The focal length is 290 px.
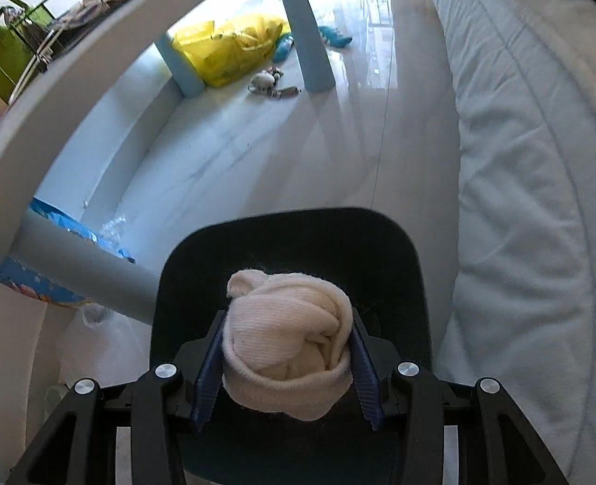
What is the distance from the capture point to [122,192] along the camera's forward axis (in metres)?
0.738

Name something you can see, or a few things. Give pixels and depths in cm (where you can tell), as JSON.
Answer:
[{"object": "balled-up cream sock", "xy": [287, 346], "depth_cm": 9.1}, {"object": "bed", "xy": [544, 158]}, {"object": "yellow bag", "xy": [231, 47], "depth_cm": 73.0}, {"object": "green bag", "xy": [6, 57]}]

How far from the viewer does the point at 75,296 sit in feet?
1.617

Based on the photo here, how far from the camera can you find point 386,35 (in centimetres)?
76.6

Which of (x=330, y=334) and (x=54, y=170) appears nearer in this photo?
(x=330, y=334)

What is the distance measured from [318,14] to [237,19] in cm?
38.9

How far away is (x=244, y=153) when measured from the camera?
2.187ft

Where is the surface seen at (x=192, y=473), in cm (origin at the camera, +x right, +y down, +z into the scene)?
(-8.0, 18.2, 15.9)

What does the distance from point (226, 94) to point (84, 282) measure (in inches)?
30.23

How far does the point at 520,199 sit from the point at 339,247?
0.164 meters

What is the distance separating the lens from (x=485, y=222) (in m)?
0.187

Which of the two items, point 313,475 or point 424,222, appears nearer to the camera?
point 313,475

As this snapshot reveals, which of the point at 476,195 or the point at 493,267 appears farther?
the point at 476,195

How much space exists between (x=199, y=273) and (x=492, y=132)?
299mm

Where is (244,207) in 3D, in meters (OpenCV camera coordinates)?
(-0.114, -0.076, 0.601)

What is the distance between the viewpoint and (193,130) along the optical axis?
76.3cm

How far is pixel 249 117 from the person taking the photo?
0.719 meters

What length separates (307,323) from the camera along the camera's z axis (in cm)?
9.3
